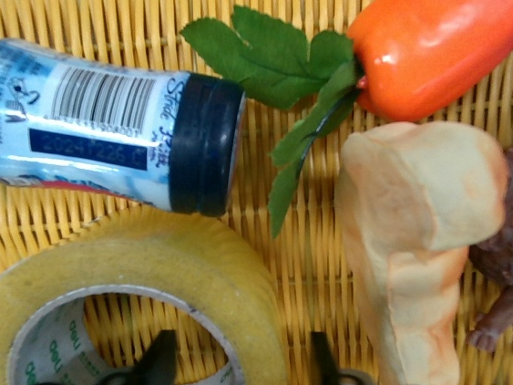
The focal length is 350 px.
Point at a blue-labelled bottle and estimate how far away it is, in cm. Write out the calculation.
Location: (94, 128)
Edges: (92, 190), (112, 67)
Size in the image = √((112 - 92)² + (190 - 67)²) = 125 px
Actual size ≈ 3.9 cm
Distance = focal length × actual size / size in the image = 350 × 3.9 / 125 = 10.9 cm
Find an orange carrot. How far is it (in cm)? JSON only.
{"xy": [429, 55], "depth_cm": 10.9}
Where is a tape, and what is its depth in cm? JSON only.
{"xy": [157, 265], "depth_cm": 11.0}
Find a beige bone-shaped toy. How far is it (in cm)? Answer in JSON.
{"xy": [412, 237], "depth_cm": 8.3}
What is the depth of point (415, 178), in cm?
7.2
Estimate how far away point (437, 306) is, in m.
0.122
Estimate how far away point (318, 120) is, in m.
0.119
